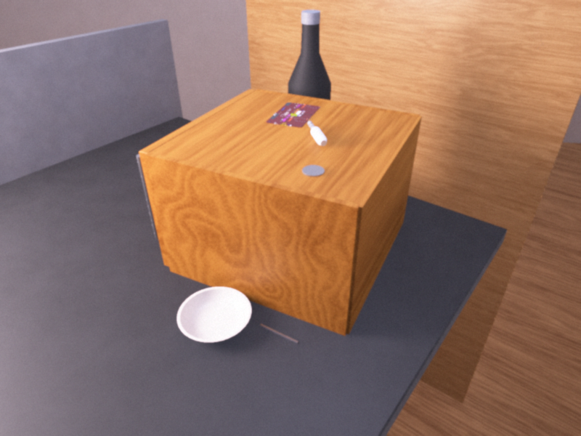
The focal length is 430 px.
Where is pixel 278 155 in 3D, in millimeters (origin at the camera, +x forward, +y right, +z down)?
(521, -14, -76)

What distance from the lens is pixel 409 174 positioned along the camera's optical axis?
0.66m

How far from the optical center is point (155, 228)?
641 mm

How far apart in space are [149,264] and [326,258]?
0.30 m

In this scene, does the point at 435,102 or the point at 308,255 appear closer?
the point at 308,255

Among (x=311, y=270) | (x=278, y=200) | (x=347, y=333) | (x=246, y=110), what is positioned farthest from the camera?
(x=246, y=110)

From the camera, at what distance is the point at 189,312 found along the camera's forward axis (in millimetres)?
551

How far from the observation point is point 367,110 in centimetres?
64.2

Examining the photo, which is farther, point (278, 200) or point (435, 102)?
point (435, 102)

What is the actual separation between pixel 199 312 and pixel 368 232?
0.24 meters

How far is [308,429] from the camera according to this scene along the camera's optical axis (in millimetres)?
433

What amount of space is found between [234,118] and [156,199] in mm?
162

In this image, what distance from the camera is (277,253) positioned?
50.7cm

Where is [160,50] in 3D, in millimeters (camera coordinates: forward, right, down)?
(1017, -306, -395)

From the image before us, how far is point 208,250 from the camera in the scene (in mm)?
564

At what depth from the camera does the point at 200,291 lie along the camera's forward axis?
1.866ft

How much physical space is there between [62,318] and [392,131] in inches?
19.50

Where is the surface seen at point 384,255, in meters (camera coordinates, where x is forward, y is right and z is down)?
(0.631, 0.138, 0.055)

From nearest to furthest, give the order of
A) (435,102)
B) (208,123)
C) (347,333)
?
(347,333) → (208,123) → (435,102)

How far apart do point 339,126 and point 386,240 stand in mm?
175

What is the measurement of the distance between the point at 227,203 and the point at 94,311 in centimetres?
24.0

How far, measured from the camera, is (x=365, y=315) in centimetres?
55.8

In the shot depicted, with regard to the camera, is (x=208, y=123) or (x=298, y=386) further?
(x=208, y=123)
